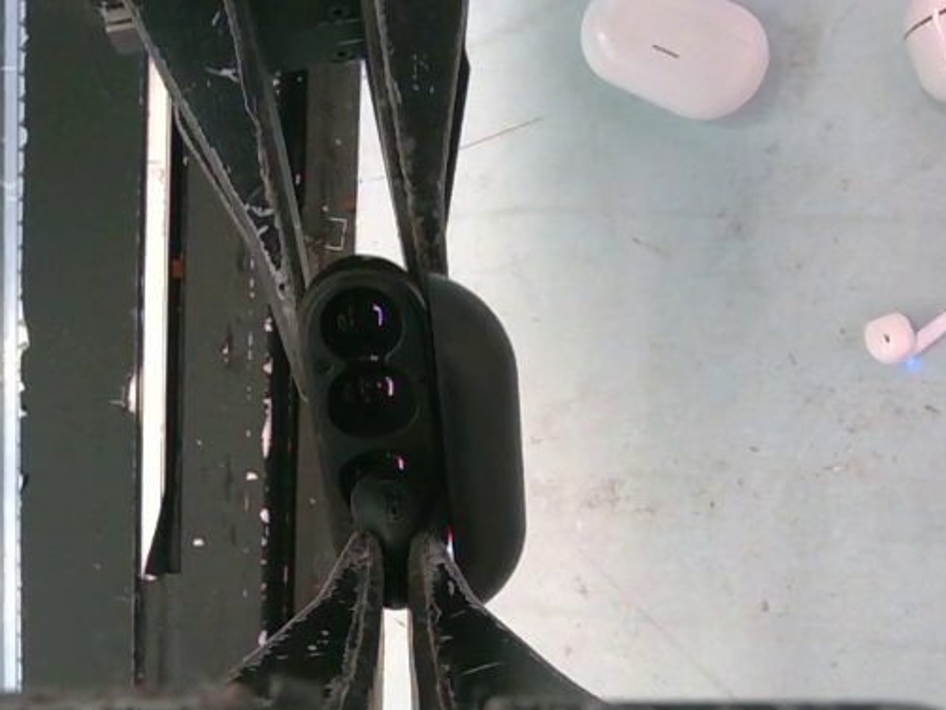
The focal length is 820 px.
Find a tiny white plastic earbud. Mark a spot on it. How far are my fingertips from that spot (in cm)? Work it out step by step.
Where the fingertips would meet: pixel (396, 551), depth ≈ 14.9 cm
Tiny white plastic earbud: pixel (896, 343), depth ≈ 28.4 cm
Ahead = object depth − fingertip depth = 28.4 − 14.9 = 13.5 cm
Right of the fingertips ≈ 17.5 cm
Down from the fingertips ≈ -5.6 cm
Straight-line distance = √(ahead² + right² + down²) = √(13.5² + 17.5² + (-5.6)²) = 22.8 cm
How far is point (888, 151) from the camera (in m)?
0.291
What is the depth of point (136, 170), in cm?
34.6
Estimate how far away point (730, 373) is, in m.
0.307
